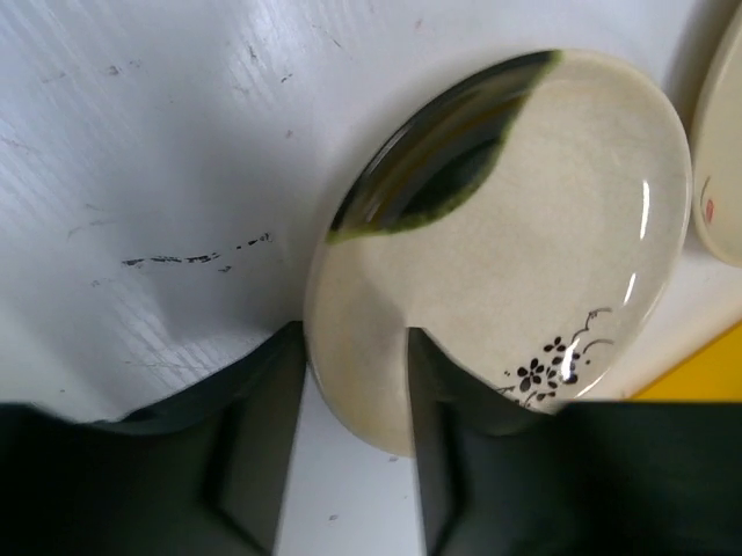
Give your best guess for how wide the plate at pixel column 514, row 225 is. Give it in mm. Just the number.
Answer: 152
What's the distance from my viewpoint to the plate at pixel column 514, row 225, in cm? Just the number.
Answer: 15.3
